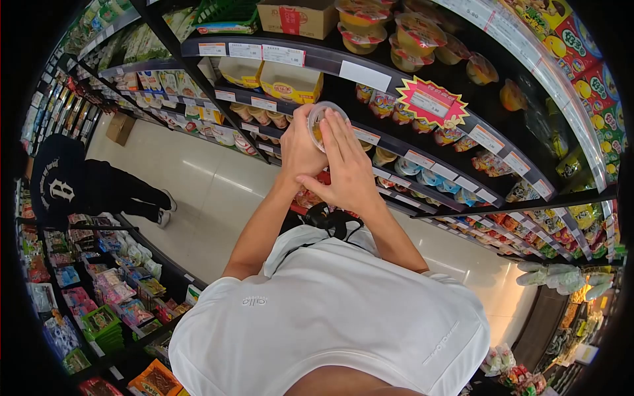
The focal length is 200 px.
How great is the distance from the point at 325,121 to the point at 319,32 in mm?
210

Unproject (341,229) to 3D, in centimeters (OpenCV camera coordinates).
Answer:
(4.3, 8.0, 52.3)

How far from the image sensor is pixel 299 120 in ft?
0.936

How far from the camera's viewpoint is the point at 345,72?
13.00 inches

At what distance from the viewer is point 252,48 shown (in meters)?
0.321

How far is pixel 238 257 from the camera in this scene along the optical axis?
0.366 metres

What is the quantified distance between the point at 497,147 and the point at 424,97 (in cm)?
20.7

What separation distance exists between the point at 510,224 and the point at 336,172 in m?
1.049

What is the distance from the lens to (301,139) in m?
0.294

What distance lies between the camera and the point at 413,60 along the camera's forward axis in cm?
25.8

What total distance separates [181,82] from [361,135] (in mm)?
775

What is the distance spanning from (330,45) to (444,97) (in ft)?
0.799

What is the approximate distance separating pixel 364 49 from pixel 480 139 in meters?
0.302

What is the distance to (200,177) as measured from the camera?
142.7 centimetres

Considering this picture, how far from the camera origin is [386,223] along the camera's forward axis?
0.348m

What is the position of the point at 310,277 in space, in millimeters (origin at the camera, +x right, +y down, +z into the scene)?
(-21, 118, 287)

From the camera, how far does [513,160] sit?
313 mm

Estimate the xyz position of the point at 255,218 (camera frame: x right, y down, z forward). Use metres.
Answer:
(-0.128, 0.038, 0.363)
